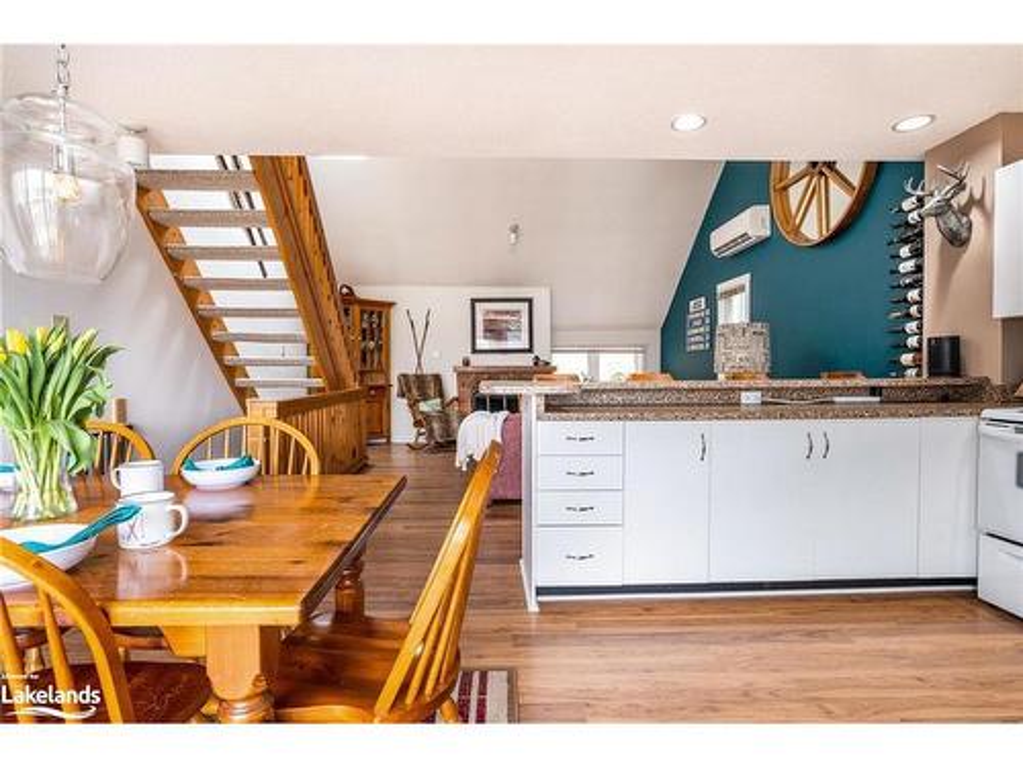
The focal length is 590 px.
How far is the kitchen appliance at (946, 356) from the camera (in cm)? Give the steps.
Edge pixels: (944, 335), (944, 377)
Physical size ≈ 21.5 cm
Size in pixels = 377 − 335 = 42 px
Distance from the camera = focal length × physical size ÷ size in pixels = 590 × 21.5 ÷ 42 = 302.0 cm
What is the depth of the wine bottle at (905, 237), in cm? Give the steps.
Edge pixels: (889, 238), (924, 235)
Physical size ≈ 20.3 cm
Size in pixels = √((924 − 889)² + (238 − 235)²) = 35 px
Distance from the camera = focal length × physical size ÷ size in pixels = 590 × 20.3 ÷ 35 = 342.2 cm
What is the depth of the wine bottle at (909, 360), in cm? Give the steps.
Edge pixels: (892, 361), (922, 358)
Physical size ≈ 17.1 cm
Size in pixels = √((922 − 892)² + (361 − 358)²) = 30 px
Distance from the camera = focal length × physical size ÷ size in pixels = 590 × 17.1 ÷ 30 = 336.3 cm
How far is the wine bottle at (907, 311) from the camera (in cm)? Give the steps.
Edge pixels: (890, 311), (922, 311)
Physical size ≈ 19.1 cm
Size in pixels = 922 − 890 = 32 px
Distance from the camera = focal length × physical size ÷ size in pixels = 590 × 19.1 ÷ 32 = 352.2 cm
